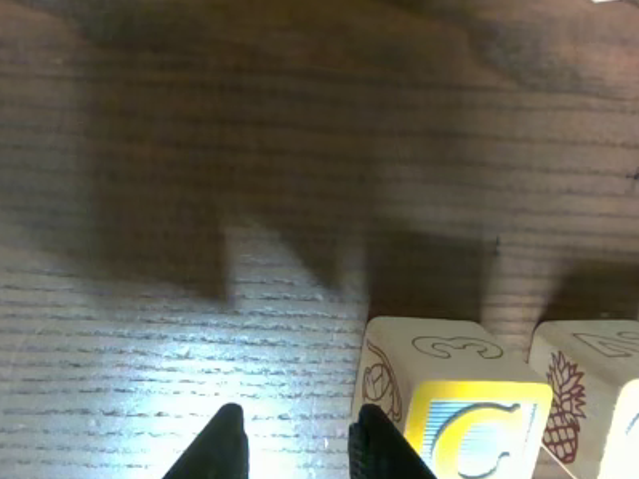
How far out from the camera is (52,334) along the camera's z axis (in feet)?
0.36

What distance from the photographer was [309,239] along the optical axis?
0.381ft

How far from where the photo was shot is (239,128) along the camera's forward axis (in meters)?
0.11

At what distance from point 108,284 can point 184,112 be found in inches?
1.57

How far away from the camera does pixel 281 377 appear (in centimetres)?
12.3

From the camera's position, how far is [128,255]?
0.11 m

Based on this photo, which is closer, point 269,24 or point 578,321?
point 269,24

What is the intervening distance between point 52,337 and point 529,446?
10.2cm

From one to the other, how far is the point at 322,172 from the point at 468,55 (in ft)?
0.13

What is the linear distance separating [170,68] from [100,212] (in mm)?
33

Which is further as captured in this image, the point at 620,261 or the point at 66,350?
the point at 620,261

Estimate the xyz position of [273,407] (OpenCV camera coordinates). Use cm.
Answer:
(-1.1, 4.1, 12.5)

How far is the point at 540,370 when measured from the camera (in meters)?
0.13

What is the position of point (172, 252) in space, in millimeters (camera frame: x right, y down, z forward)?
(-32, 3, 111)

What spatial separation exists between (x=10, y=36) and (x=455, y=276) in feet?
0.35

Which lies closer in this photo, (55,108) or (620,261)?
(55,108)

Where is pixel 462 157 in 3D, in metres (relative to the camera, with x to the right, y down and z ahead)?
(0.032, -0.018, 0.119)

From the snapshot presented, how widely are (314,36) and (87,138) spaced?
1.97 inches

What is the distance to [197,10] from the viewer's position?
0.329 feet

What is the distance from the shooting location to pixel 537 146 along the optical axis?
122 millimetres

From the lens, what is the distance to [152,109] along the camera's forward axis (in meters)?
0.10
